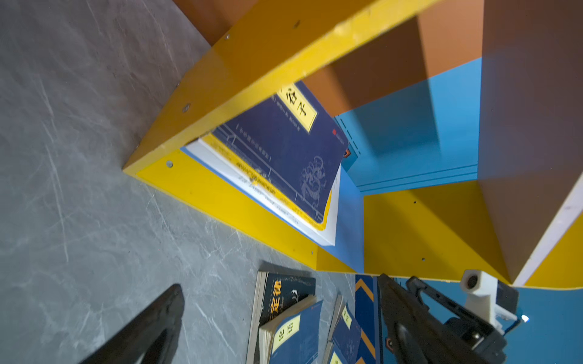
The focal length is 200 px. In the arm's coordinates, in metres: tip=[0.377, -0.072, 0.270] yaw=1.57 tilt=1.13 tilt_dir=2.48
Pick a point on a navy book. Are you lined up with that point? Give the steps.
Navy book: pixel (284, 137)
Spot straight below the gripper: (107, 271)
Offset right in the picture ≈ 0.082 m
Offset up in the picture ≈ 0.135 m
Picture right, in the arm's axes = (cos(yaw), sin(yaw)) = (cos(1.57), sin(1.57)) = (0.001, 1.000)
Picture up, in the arm's axes = (-sin(yaw), cos(yaw)) = (-1.000, 0.001)
Move = offset right × picture right + offset up × picture up = 0.082 × (0.001, 1.000) + 0.135 × (-1.000, 0.001) = (-0.135, 0.082) m
New position = tip + move = (0.377, -0.072) + (-0.135, 0.082) = (0.242, 0.010) m
Distance to move = √((-0.135)² + 0.082²) = 0.158 m
Lined up (within 0.02 m)? 0.158 ≥ 0.02, so no
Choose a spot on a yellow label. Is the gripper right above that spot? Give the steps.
Yellow label: pixel (294, 100)
Spot straight below the gripper: (107, 271)
Offset right in the picture ≈ 0.090 m
Offset up in the picture ≈ 0.183 m
Picture right, in the arm's axes = (cos(yaw), sin(yaw)) = (cos(1.57), sin(1.57)) = (0.001, 1.000)
Picture up, in the arm's axes = (-sin(yaw), cos(yaw)) = (-1.000, 0.001)
Move = offset right × picture right + offset up × picture up = 0.090 × (0.001, 1.000) + 0.183 × (-1.000, 0.001) = (-0.183, 0.090) m
New position = tip + move = (0.377, -0.072) + (-0.183, 0.090) = (0.194, 0.018) m
Distance to move = √((-0.183)² + 0.090²) = 0.204 m
Lined up (within 0.02 m)? 0.204 ≥ 0.02, so no
